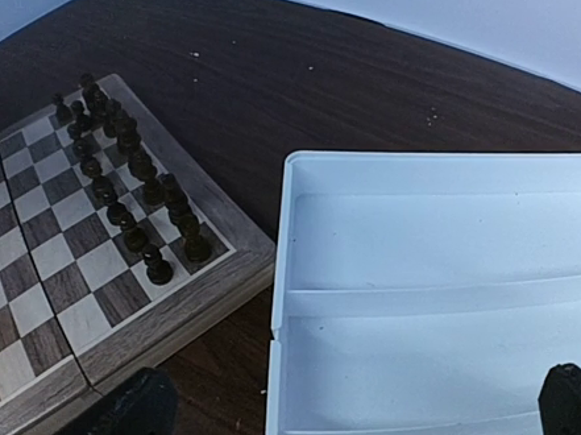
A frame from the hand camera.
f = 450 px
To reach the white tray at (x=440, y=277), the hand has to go right.
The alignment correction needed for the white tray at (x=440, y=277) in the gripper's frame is 0.06 meters to the right and 0.10 meters down.
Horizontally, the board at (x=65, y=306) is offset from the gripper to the left.
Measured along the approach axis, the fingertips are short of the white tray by 0.17 meters.
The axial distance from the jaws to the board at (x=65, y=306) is 0.11 meters.
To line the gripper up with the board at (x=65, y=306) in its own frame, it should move 0.18 meters to the left and 0.09 meters down.
